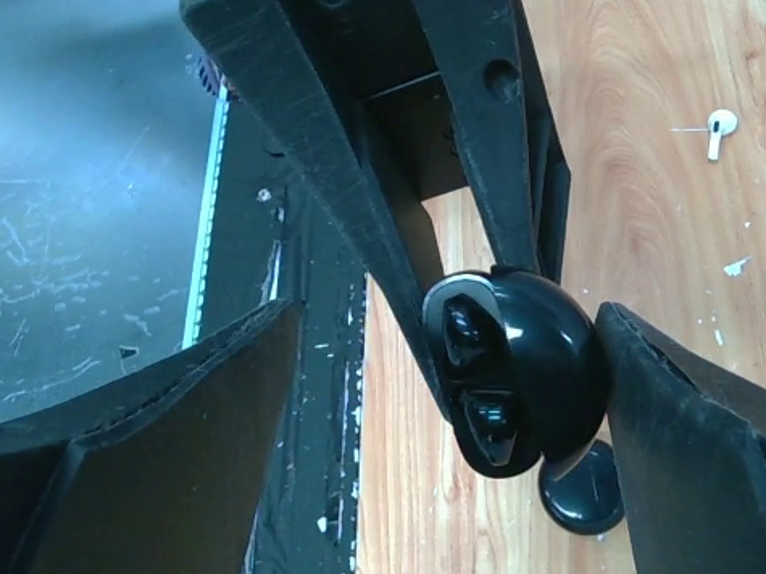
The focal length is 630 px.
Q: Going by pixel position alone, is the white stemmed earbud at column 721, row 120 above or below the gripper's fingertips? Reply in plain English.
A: The white stemmed earbud at column 721, row 120 appears above the gripper's fingertips in the photo.
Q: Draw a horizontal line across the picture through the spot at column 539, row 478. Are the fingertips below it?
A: No.
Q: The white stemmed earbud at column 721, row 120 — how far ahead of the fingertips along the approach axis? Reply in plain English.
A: 22.3 cm forward.
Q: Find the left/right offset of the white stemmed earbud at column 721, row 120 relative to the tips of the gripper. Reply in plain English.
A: About 16.1 cm right.
